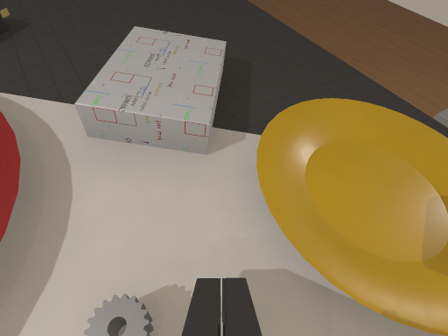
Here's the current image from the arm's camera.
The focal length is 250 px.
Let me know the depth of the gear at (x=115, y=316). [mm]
~104 millimetres
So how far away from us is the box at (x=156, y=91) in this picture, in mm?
~184 millimetres
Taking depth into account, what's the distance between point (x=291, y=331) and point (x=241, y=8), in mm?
~428 millimetres
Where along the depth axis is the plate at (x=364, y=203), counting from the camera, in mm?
~177 millimetres
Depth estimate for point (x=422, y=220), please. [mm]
~174 millimetres
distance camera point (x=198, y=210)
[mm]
~163 millimetres
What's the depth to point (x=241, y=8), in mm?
~397 millimetres
